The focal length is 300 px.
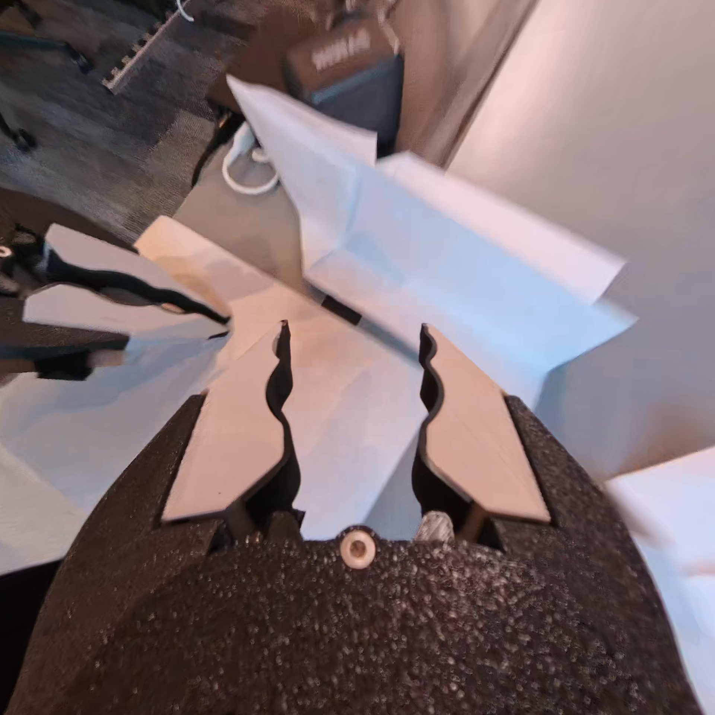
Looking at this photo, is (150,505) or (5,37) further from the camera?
(5,37)

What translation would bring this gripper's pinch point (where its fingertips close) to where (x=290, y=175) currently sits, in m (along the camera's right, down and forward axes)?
(-0.049, -0.118, 0.065)

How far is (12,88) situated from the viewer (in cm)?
120.3

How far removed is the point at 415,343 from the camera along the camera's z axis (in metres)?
0.22

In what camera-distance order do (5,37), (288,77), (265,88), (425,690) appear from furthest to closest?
(5,37), (265,88), (288,77), (425,690)

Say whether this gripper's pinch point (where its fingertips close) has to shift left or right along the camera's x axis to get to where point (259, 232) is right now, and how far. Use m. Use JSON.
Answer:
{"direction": "left", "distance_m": 0.079}

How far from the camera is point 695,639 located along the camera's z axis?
176mm

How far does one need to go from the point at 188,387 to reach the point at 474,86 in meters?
0.34

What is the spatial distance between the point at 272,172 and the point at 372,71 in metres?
0.10

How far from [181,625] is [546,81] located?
0.38 meters

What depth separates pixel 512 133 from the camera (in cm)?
24.2

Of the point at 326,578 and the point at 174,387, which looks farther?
the point at 174,387

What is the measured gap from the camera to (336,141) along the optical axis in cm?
18.2

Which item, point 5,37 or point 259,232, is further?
point 5,37

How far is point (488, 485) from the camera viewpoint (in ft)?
0.22

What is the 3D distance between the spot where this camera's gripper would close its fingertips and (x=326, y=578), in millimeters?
116

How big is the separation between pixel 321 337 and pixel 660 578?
0.857ft

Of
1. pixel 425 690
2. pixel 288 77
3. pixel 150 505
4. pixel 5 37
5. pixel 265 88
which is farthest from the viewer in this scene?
pixel 5 37

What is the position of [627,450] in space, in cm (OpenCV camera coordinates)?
(17.7, 6.1, 19.7)

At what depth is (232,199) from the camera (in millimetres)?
249

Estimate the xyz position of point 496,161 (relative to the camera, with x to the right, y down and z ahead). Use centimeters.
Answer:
(11.1, -15.6, 23.8)

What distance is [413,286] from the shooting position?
0.23 meters

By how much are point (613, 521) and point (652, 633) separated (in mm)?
18

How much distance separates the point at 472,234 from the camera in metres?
0.17

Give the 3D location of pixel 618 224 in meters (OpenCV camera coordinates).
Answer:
(0.194, -0.099, 0.223)

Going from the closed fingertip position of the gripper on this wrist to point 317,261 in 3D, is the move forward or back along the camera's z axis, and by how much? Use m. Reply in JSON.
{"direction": "forward", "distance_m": 0.081}

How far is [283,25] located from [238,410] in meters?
0.32
